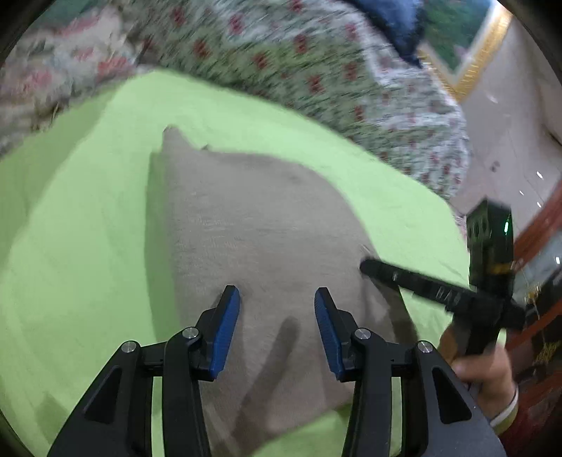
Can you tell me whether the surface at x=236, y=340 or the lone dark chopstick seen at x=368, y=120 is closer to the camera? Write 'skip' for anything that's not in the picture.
skip
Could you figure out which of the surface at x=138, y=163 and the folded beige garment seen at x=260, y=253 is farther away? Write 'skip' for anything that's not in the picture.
The surface at x=138, y=163
